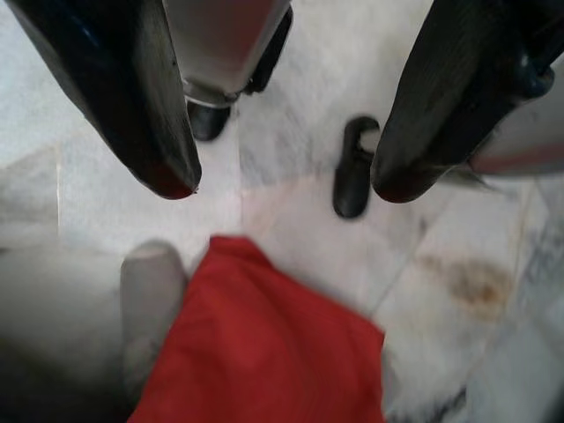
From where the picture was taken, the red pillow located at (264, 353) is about 15.3 inches away.
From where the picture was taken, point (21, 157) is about 21.7 inches away.
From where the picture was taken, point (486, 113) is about 2.4 inches away.
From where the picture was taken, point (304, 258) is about 25.4 inches away.
